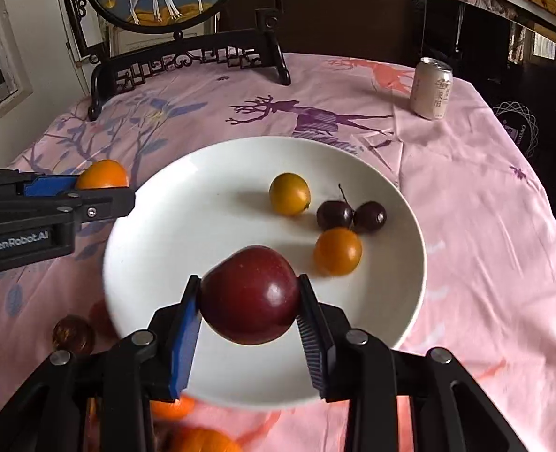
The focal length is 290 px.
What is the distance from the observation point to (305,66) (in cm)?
52.8

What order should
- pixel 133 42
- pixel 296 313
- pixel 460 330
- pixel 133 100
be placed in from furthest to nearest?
pixel 133 42 > pixel 133 100 > pixel 460 330 > pixel 296 313

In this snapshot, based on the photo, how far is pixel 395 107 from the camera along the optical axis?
41.0 cm

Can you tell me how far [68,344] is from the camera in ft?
0.547

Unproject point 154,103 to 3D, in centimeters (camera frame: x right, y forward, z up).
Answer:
(-21.2, 43.6, 21.1)

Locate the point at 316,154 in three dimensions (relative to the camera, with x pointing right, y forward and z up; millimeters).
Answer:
(41, 287, 73)

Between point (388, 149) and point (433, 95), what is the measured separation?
0.154 m

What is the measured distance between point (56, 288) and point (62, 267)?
0.026 m

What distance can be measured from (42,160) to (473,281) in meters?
0.619

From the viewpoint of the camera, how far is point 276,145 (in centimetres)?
29.5

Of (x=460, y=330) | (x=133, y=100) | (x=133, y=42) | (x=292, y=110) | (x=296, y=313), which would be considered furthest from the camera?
(x=133, y=42)

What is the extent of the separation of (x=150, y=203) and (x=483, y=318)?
31.7 centimetres

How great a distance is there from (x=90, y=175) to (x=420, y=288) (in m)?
0.228

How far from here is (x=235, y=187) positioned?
285 millimetres

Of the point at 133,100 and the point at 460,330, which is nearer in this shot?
the point at 460,330

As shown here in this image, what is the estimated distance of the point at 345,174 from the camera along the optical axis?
27.4 cm

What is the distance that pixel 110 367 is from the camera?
0.191 ft

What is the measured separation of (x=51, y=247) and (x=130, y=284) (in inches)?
4.88

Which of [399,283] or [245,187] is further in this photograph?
[245,187]

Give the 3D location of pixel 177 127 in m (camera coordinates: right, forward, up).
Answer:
(-0.141, 0.374, 0.139)

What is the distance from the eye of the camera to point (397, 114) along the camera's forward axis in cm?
39.3

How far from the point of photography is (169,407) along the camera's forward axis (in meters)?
0.141

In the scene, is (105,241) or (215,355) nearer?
(215,355)
